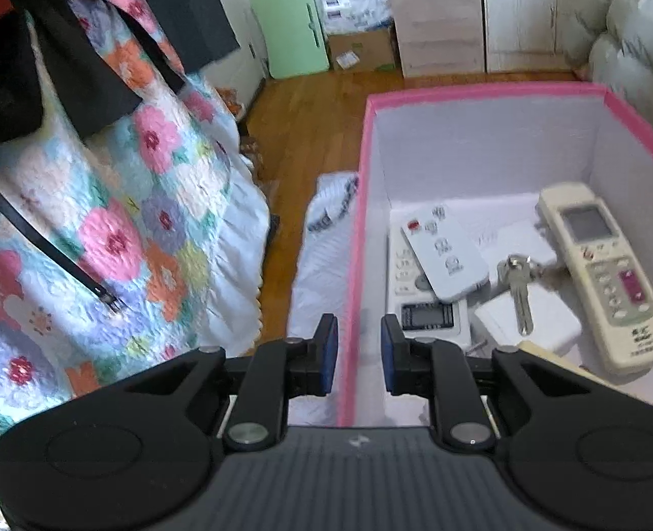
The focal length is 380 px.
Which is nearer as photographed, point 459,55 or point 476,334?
point 476,334

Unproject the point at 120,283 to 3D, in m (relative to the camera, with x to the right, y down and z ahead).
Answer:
(-0.389, 0.040, 0.643)

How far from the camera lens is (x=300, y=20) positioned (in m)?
1.863

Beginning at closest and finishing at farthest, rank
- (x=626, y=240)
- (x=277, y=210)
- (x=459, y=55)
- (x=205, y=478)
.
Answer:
(x=205, y=478), (x=626, y=240), (x=277, y=210), (x=459, y=55)

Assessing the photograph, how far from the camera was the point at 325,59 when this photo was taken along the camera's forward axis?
2.027m

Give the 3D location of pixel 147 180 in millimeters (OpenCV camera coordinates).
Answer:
(-419, -188, 797)

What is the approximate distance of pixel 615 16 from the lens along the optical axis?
0.607 metres

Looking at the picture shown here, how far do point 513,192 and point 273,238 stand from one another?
104.0 cm

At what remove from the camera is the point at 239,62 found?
1853mm

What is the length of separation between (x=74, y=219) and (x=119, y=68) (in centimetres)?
40.6

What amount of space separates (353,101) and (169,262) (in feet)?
4.357

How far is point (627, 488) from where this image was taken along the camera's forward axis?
39mm

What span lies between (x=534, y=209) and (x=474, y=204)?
0.055 meters

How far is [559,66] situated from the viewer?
4.985ft

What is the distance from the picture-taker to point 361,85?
1.844 metres

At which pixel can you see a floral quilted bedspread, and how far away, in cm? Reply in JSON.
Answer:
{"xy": [114, 236], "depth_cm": 61.1}

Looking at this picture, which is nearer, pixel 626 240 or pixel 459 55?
pixel 626 240

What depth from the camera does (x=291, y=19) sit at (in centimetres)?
186.2
